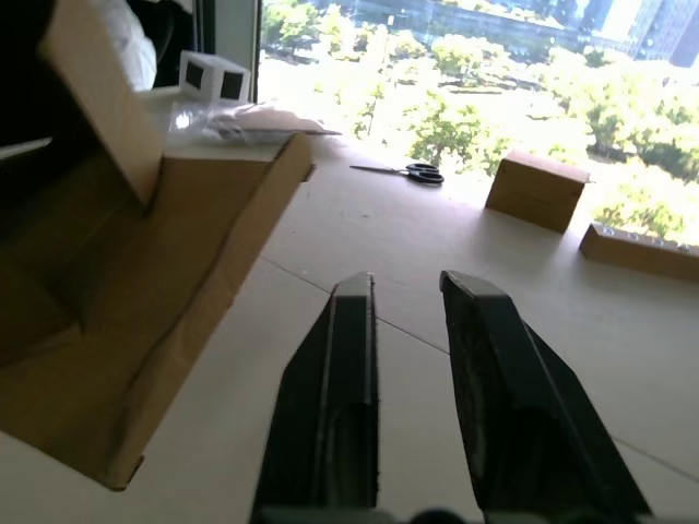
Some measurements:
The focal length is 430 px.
The physical width of the plain brown corrugated cardboard box near 537,190 comes out to 9.8 centimeters.
Seen from the camera, the plain brown corrugated cardboard box near 537,190 lies at a depth of 50.2 centimeters.
